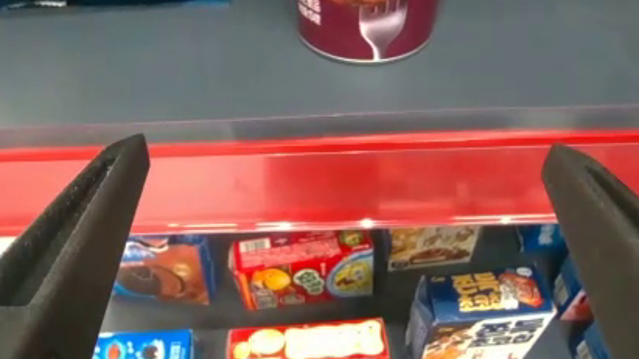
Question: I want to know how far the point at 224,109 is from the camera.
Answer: Roughly 205 mm from the viewpoint.

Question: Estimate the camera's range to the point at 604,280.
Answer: 99 mm or so.

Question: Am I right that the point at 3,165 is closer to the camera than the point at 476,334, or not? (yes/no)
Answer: yes

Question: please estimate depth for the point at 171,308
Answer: The point at 171,308 sits about 551 mm away.

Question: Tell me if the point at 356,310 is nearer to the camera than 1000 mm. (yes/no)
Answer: yes

